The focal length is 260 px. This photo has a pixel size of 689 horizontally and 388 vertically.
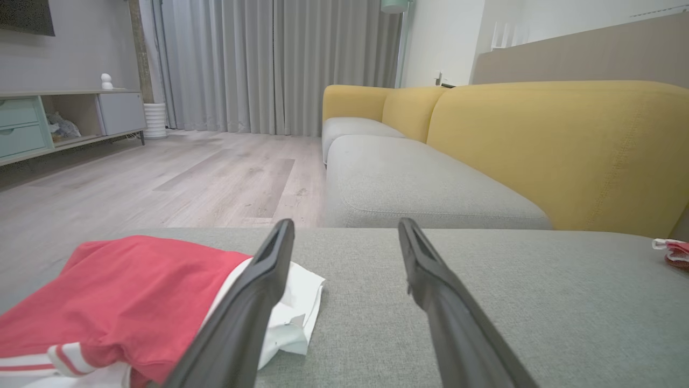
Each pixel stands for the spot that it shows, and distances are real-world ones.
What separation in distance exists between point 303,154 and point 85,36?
2.06 meters

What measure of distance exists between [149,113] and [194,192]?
1.82 m

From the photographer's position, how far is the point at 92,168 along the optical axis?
1742mm

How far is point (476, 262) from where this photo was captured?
33.6 centimetres

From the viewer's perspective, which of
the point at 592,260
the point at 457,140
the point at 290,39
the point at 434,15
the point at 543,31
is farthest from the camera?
the point at 290,39

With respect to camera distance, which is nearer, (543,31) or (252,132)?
(543,31)

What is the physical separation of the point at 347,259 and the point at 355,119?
90.37 inches

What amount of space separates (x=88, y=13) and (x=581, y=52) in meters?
3.44

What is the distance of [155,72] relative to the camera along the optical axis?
310.0 cm

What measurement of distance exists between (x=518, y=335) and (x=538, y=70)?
141.9cm

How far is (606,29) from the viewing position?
0.86m

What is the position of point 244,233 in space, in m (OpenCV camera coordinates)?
(-0.155, 0.043, 0.406)

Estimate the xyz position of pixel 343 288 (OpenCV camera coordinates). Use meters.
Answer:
(-0.001, 0.087, 0.277)

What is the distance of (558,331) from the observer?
236 mm

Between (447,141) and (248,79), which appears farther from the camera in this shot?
(248,79)

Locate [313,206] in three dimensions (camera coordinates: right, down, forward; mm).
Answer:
(-170, 1, 1424)

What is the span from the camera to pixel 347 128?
1895mm

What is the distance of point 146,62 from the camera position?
255.6 centimetres

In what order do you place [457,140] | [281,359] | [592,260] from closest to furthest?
[281,359]
[592,260]
[457,140]

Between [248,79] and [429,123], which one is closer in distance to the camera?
[429,123]

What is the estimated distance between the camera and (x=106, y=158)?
2006mm

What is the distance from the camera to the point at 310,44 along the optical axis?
3206 millimetres

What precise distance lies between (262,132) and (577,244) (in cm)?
359.8
